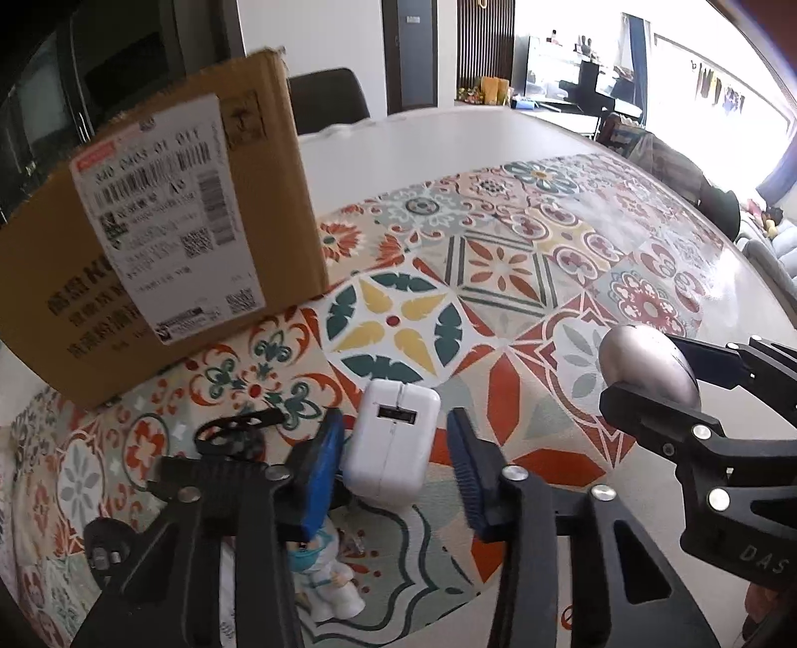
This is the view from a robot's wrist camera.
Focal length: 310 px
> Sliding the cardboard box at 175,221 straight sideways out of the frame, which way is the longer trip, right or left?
right
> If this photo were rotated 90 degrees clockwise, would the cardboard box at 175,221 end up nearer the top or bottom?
top
